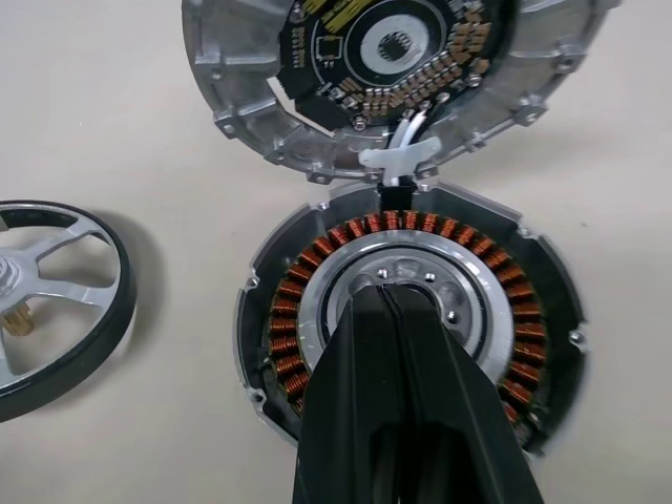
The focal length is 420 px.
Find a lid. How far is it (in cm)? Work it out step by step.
Location: (311, 81)
Endpoints: (202, 91), (551, 91)
Size in pixels = 551 - 202 = 349 px
Real size ~ 9.0 cm
Distance from the camera = focal length * real size / size in pixels = 420 * 9.0 / 349 = 10.8 cm
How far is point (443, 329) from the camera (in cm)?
7.4
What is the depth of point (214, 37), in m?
0.085
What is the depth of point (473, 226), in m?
0.133
